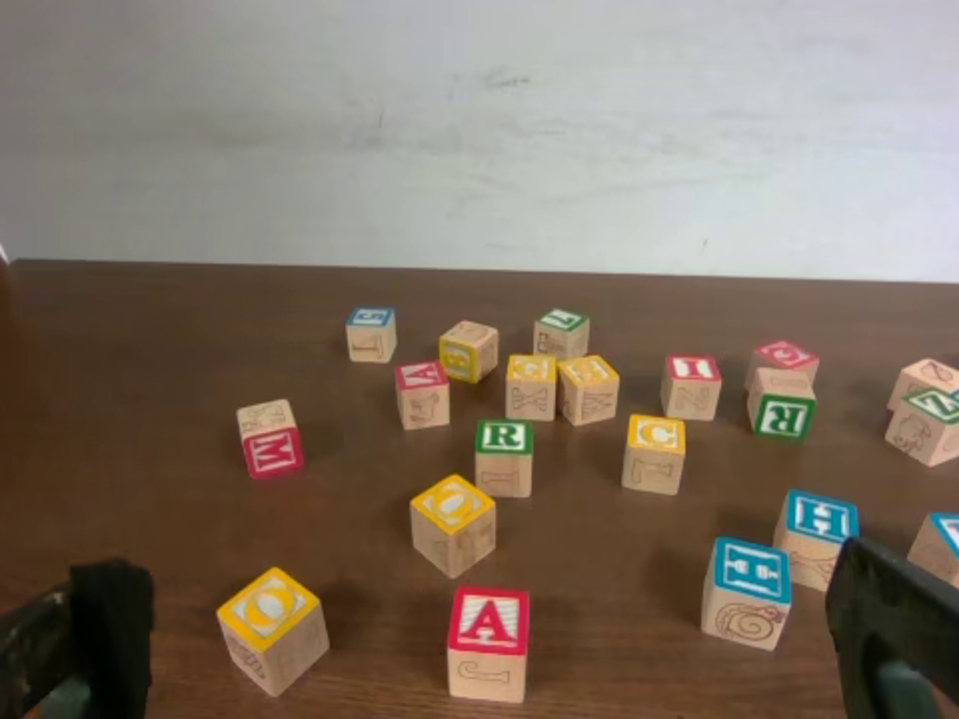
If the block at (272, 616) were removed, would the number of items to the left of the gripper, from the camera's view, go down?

Yes.

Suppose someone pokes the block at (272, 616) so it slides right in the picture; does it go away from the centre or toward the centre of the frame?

Toward the centre.

